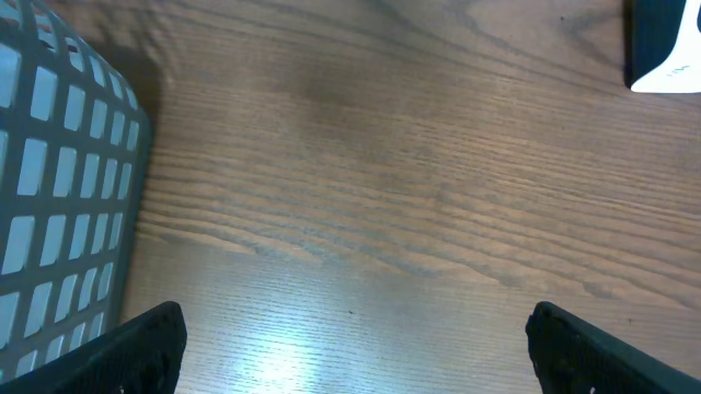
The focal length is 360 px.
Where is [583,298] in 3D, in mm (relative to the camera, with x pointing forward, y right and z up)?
(326, 213, -93)

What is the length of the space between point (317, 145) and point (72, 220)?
0.185 m

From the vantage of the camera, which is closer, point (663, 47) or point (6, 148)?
point (6, 148)

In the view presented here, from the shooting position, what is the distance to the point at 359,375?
312mm

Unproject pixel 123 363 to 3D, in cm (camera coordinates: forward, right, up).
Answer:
(7.5, -4.9, -3.5)

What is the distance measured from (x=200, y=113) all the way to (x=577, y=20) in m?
0.366

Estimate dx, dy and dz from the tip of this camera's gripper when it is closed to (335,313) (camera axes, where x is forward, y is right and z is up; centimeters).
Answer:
(21.9, -1.4, -6.8)

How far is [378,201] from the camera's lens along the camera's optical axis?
32.1 cm

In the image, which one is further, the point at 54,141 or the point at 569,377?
the point at 54,141

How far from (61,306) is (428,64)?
0.329m

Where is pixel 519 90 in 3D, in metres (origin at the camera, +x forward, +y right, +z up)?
(0.333, 0.157, 0.102)

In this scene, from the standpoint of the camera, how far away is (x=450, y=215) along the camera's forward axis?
324 mm

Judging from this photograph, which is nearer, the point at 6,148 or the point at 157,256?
the point at 6,148

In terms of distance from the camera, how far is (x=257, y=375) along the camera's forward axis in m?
0.308

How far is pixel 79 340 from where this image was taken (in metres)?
0.230

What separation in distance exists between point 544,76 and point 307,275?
29.0 cm

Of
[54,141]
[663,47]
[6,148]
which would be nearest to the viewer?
[6,148]

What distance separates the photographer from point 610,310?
0.327 m

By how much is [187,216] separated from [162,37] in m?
0.163

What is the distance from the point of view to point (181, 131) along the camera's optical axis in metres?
0.315

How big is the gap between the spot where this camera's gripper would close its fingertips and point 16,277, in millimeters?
169

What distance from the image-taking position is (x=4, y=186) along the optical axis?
148mm

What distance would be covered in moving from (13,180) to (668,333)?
49.3cm

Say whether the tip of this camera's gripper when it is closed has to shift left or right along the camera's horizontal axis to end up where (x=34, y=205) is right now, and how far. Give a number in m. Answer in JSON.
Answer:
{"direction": "left", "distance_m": 0.151}

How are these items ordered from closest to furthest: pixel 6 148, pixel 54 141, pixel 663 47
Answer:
pixel 6 148 → pixel 54 141 → pixel 663 47

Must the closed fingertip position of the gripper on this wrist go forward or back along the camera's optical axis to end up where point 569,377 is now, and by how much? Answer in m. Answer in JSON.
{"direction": "back", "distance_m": 0.021}

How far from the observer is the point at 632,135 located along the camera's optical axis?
1.104 ft
